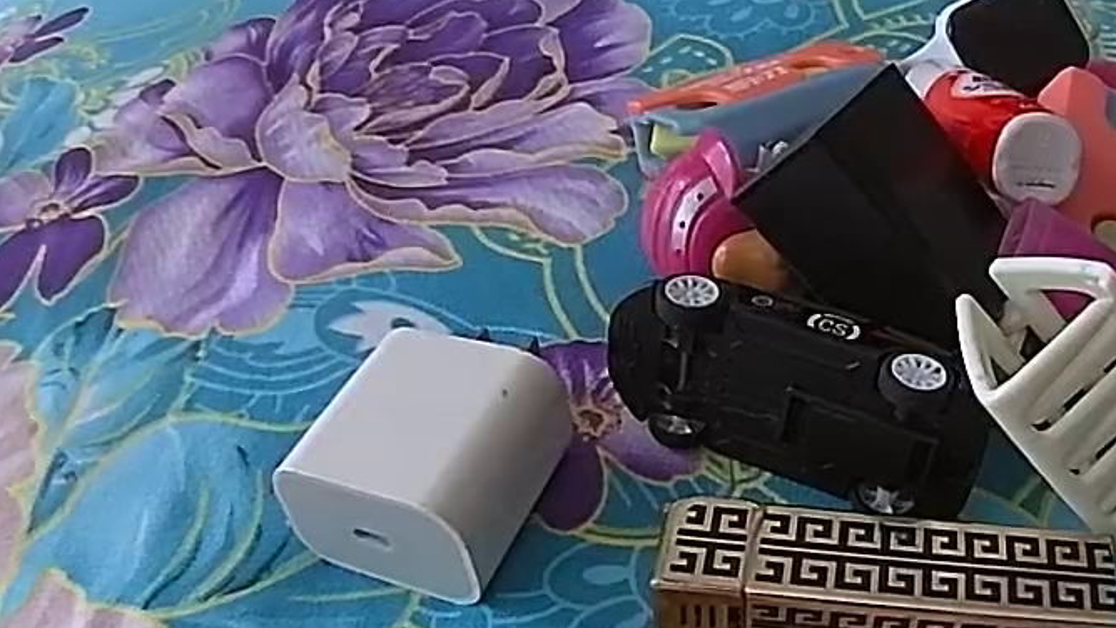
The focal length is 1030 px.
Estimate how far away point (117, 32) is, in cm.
37.2
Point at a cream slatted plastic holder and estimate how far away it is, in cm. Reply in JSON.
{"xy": [1095, 410], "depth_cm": 15.9}
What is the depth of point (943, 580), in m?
0.164
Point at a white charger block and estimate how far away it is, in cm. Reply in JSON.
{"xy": [426, 460], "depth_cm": 17.2}
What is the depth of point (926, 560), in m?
0.167
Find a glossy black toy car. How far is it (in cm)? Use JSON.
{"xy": [802, 393], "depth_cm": 18.1}
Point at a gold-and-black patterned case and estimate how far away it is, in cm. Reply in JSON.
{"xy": [889, 602], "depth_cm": 16.2}
